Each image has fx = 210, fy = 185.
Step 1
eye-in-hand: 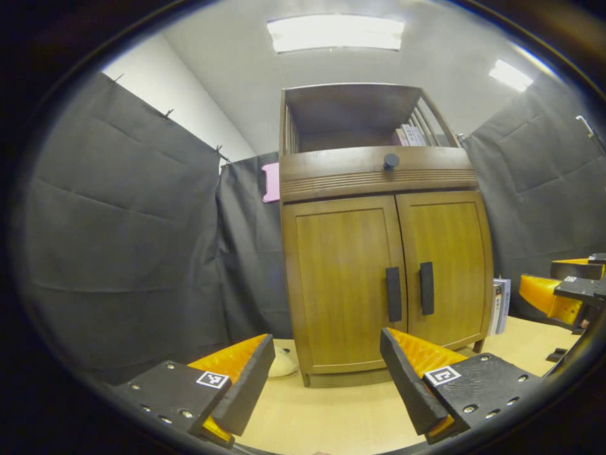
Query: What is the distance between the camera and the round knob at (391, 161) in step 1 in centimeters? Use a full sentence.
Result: From the look of it, the round knob at (391, 161) in step 1 is 44.5 centimetres from the camera.
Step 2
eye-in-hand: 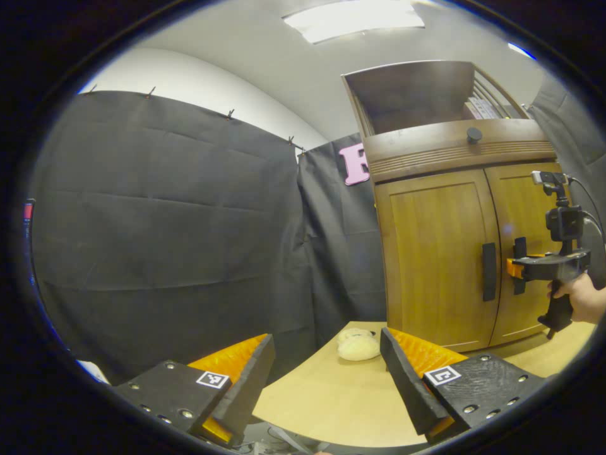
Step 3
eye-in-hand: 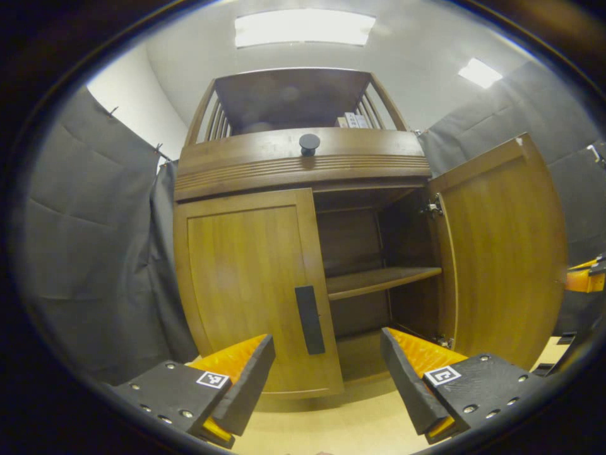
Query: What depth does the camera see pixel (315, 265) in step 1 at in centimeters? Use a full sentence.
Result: The distance from the camera to pixel (315, 265) in step 1 is 43.7 centimetres.
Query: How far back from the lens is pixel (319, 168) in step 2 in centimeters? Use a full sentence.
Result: Pixel (319, 168) in step 2 lies at roughly 165.4 centimetres from the camera.
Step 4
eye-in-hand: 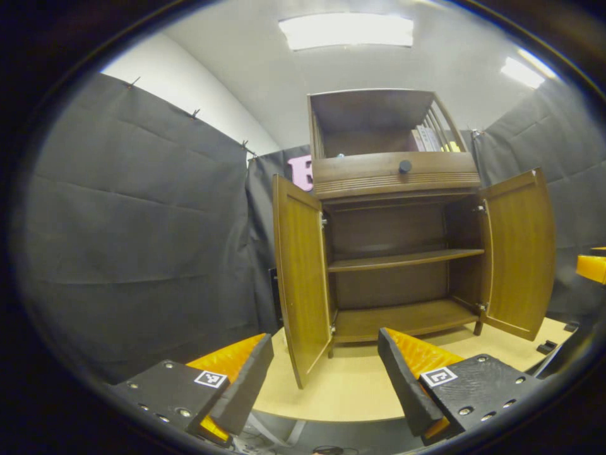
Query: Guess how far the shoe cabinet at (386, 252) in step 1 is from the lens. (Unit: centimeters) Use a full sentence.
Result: The camera is separated from the shoe cabinet at (386, 252) in step 1 by 43.0 centimetres.
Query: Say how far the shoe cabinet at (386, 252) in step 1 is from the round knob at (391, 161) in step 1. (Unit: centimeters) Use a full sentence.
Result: Measured point to point, the shoe cabinet at (386, 252) in step 1 and the round knob at (391, 161) in step 1 are 25.5 centimetres apart.
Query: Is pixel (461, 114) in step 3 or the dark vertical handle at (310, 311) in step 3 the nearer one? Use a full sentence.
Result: Of pixel (461, 114) in step 3 and the dark vertical handle at (310, 311) in step 3, the camera is closer to the dark vertical handle at (310, 311) in step 3.
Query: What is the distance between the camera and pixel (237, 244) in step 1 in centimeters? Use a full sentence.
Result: Pixel (237, 244) in step 1 lies at roughly 143.2 centimetres from the camera.
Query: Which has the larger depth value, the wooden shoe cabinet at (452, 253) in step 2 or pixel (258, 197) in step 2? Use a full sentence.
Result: Of the wooden shoe cabinet at (452, 253) in step 2 and pixel (258, 197) in step 2, the more remote from the camera is pixel (258, 197) in step 2.
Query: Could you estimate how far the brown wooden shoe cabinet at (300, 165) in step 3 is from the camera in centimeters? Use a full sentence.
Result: The brown wooden shoe cabinet at (300, 165) in step 3 sits 40.7 centimetres from the camera.
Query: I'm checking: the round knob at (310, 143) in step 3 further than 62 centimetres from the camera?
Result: no
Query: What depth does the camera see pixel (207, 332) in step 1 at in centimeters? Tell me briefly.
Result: Pixel (207, 332) in step 1 sits 106.0 centimetres from the camera.
